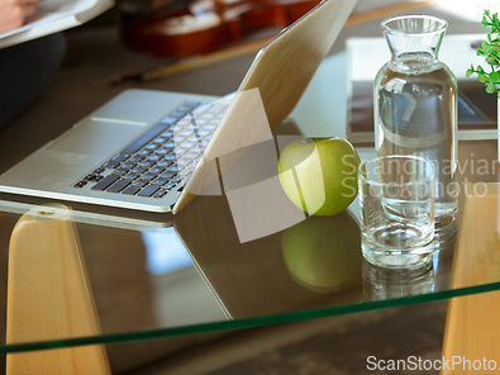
Operator: Teleop here, how wide is the glass water carafe so I can set the jaws? A rough figure will do. Don't use digits.
Robot: seven centimetres
Operator: Estimate the actual length of the drinking glass. A rough figure will do. Don't use digits.
Robot: nine centimetres
Operator: Can I get the width of the green apple at <319, 174>? A rough figure will do. Don't use digits.
Robot: eight centimetres
Operator: dist the green apple at <319, 174> to the laptop keyboard at <158, 153>? A rough figure will do. Don't use digits.
Robot: twenty-one centimetres
